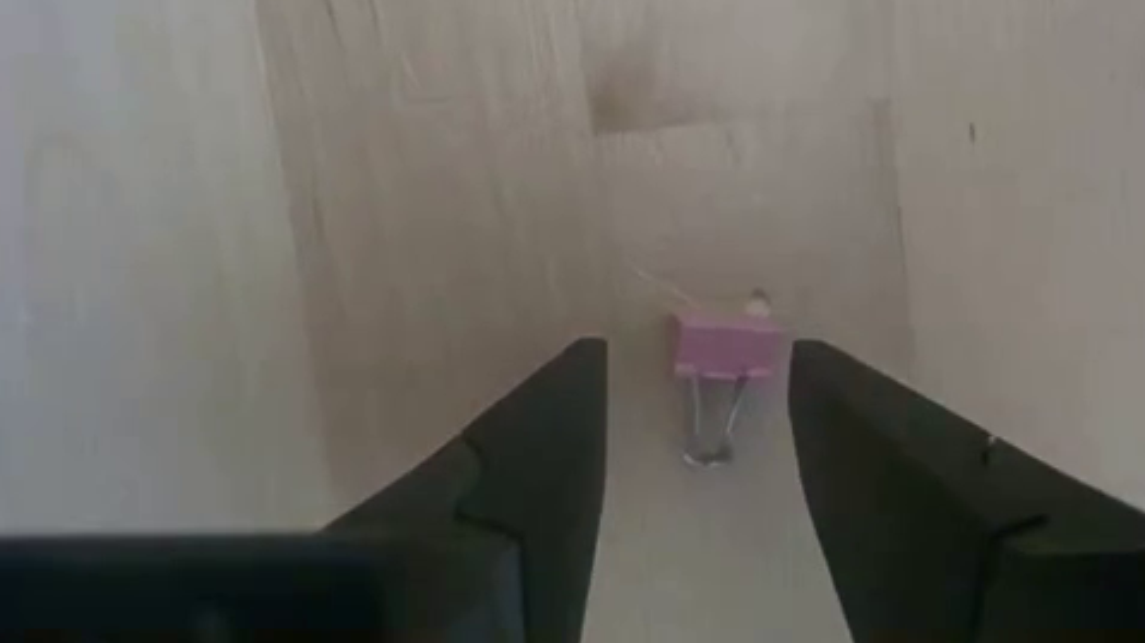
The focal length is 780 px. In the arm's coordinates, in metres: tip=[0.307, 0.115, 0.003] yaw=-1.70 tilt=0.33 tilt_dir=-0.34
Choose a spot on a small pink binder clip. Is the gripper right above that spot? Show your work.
Small pink binder clip: pixel (726, 351)
Spot straight below the gripper: (695, 367)
Gap right in the image ≈ 0.005 m
Gap up in the image ≈ 0.003 m
Image right, in the arm's axes = (cos(yaw), sin(yaw)) = (cos(-1.70), sin(-1.70)) = (-0.129, -0.992)
Image up, in the arm's axes = (-sin(yaw), cos(yaw)) = (0.992, -0.129)
Move = gap right · image right + gap up · image up = 0.005 · (-0.129, -0.992) + 0.003 · (0.992, -0.129) = (0.002, -0.005) m
Target = tip + move = (0.307, 0.115) + (0.002, -0.005) = (0.309, 0.110) m
Distance to move = √(0.002² + (-0.005)²) = 0.005 m
Lined up (within 0.02 m)? 0.005 < 0.02, so yes
